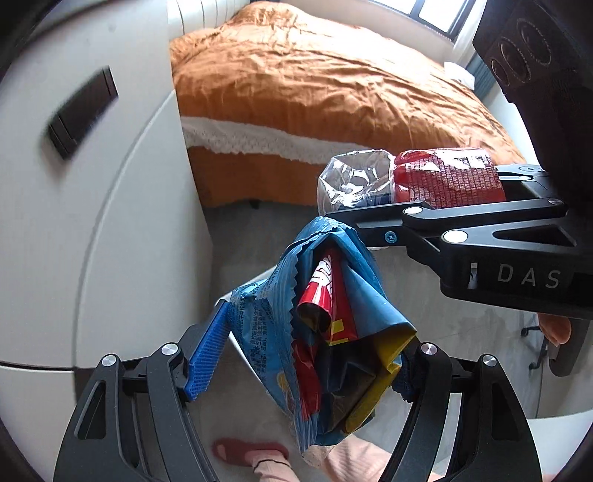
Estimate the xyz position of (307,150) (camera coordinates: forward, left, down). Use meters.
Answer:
(0.514, -0.025, -0.235)

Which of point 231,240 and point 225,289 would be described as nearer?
point 225,289

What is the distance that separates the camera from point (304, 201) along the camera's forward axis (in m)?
0.75

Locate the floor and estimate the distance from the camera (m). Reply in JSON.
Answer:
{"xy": [259, 237], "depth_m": 0.826}

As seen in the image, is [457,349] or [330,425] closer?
[330,425]

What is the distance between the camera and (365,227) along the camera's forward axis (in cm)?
9.0

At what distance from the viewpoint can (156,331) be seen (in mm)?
247

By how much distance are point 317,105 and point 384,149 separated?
20.0 cm

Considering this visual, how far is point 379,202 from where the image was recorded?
0.11 meters

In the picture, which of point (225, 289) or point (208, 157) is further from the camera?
point (225, 289)

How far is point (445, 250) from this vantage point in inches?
2.12

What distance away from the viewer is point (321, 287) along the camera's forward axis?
0.07 meters

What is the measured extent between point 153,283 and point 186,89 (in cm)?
42.0

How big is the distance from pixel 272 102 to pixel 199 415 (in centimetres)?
89.6

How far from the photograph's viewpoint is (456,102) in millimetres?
716

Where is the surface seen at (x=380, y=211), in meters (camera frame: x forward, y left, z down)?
(0.092, -0.036, -0.016)

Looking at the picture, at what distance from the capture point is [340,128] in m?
0.47

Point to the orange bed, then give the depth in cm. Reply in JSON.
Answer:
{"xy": [314, 85], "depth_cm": 44.6}

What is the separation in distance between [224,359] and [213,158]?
1.931 feet
